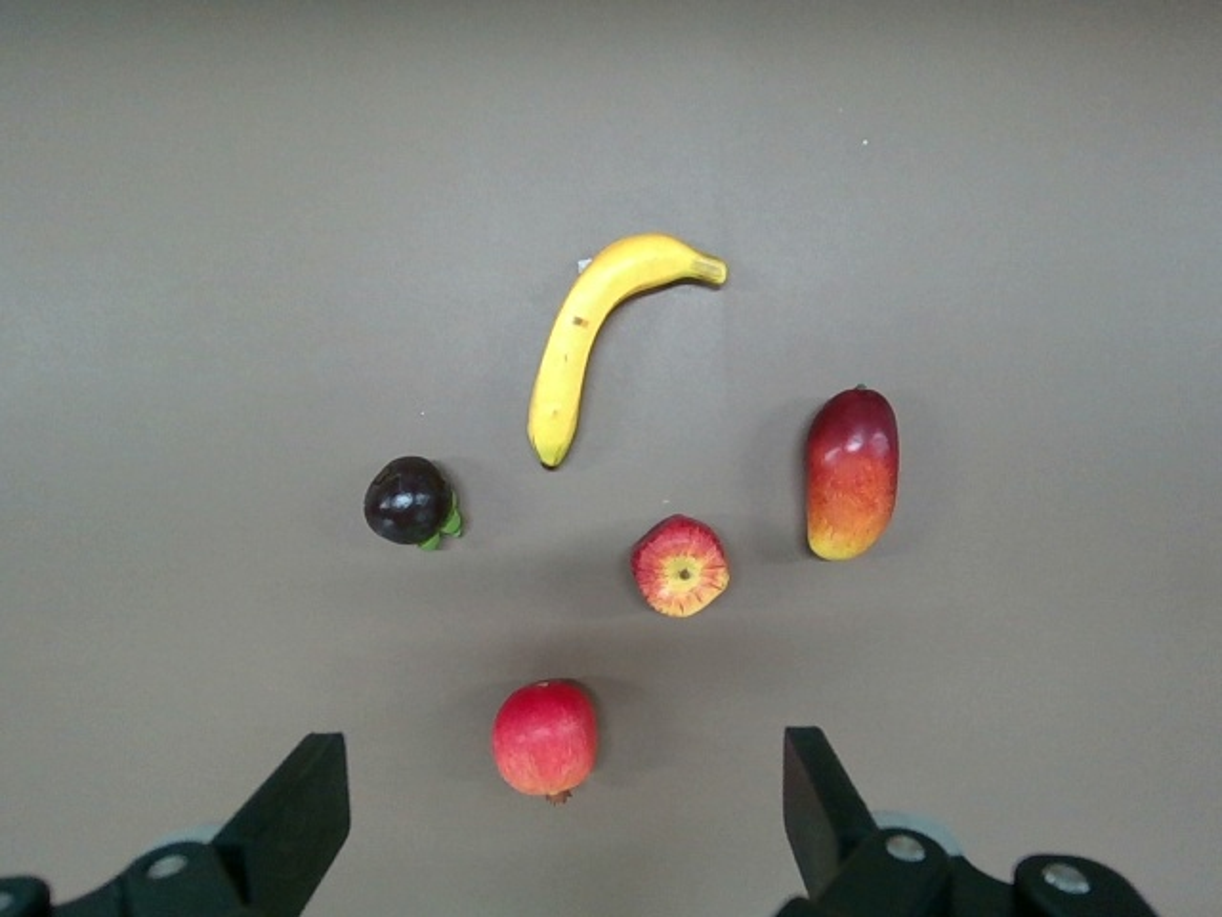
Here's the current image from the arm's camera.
How wide must the gripper open to fit around the red fruit at pixel 545,730?
[A] 2 cm
[B] 4 cm
[C] 7 cm
[D] 13 cm
-> C
